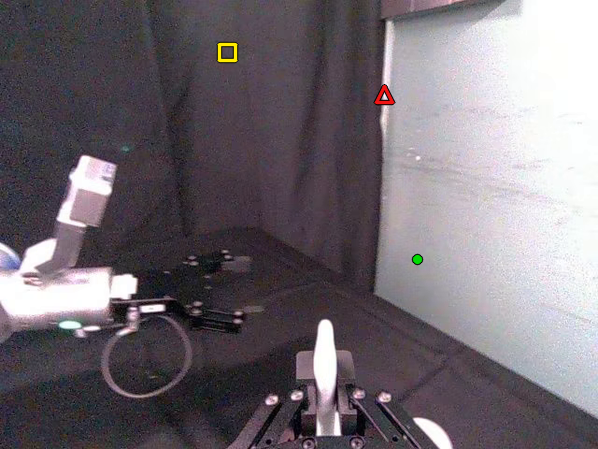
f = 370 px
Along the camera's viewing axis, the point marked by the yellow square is 78.0 centimeters out.
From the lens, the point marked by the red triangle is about 87.6 centimeters away.
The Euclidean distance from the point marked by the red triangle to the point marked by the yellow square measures 37.3 centimeters.
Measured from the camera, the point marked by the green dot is 91.3 centimeters away.
